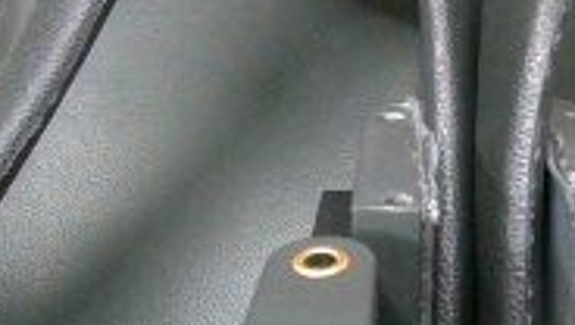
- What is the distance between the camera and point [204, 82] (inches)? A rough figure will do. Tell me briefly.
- Looking through the camera, point [204, 82] is about 7 in away.
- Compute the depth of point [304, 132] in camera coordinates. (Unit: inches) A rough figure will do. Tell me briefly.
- The range from the camera to point [304, 132] is 6 in.
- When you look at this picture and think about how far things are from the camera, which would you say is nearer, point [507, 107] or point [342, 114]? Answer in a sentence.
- In this photo, of point [507, 107] and point [342, 114], the one closer to the camera is point [507, 107].
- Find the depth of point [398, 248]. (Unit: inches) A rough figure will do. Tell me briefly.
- Point [398, 248] lies at roughly 3 in from the camera.
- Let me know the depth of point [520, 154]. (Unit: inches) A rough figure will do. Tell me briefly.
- In camera coordinates, point [520, 154] has a depth of 3 in.
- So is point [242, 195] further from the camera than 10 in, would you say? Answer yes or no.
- no
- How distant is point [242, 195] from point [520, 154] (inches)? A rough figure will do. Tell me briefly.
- The 3D distance between point [520, 154] and point [242, 195] comes to 3 in.
